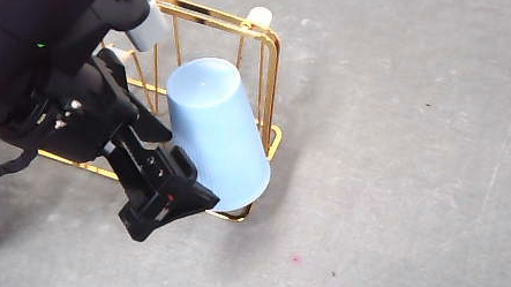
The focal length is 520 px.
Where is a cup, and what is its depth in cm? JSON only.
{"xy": [213, 127], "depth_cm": 37.5}
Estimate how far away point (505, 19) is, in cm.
68.3
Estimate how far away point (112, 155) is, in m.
0.329
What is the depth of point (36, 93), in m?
0.270
